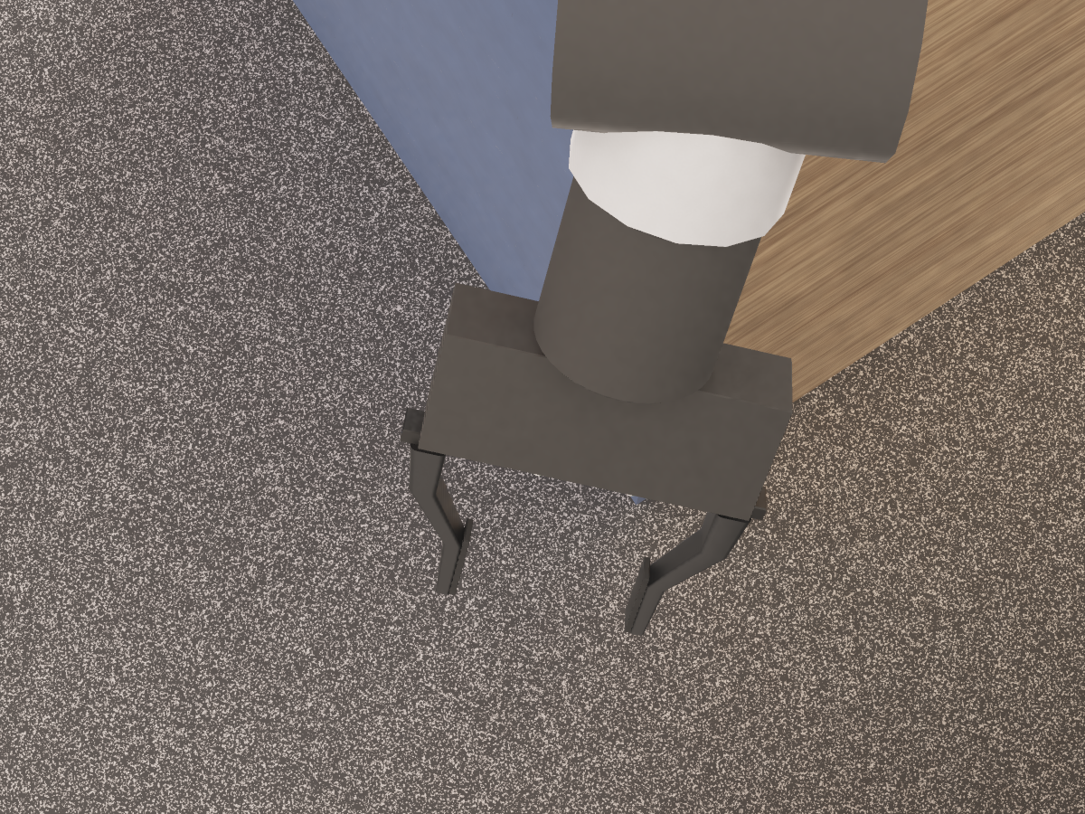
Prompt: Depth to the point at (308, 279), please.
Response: It's about 2.06 metres away.

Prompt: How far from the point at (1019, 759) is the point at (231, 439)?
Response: About 0.83 metres.

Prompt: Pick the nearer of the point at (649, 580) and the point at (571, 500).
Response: The point at (649, 580) is the nearer one.

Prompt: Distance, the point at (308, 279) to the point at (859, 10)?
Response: Around 1.54 metres, point to point.

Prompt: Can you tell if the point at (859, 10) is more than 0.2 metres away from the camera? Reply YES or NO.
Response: YES

